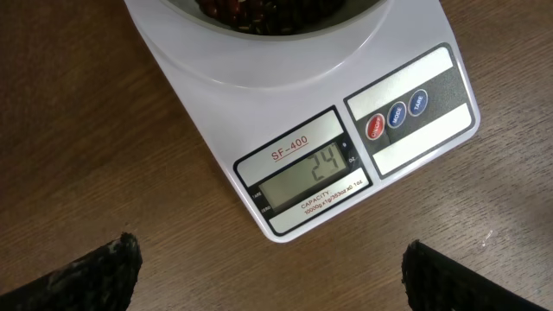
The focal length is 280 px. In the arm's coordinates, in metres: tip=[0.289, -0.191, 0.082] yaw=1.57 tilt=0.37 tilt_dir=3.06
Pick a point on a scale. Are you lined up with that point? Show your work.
Scale: at (406, 112)
Going straight down, the gripper lands at: (271, 202)
Error right in the picture ≈ 0.080 m
Error up in the picture ≈ 0.054 m
Picture right, in the arm's axes = (cos(yaw), sin(yaw)) = (cos(1.57), sin(1.57)) = (0.001, 1.000)
Picture up, in the arm's axes = (-sin(yaw), cos(yaw)) = (-1.000, 0.001)
Move = error right · picture right + error up · picture up = 0.080 · (0.001, 1.000) + 0.054 · (-1.000, 0.001) = (-0.054, 0.080) m
Target = tip + move = (0.289, -0.191) + (-0.054, 0.080) = (0.235, -0.111) m
Length of the move = √((-0.054)² + 0.080²) = 0.097 m
Lined up (within 0.02 m)? 0.097 ≥ 0.02, so no
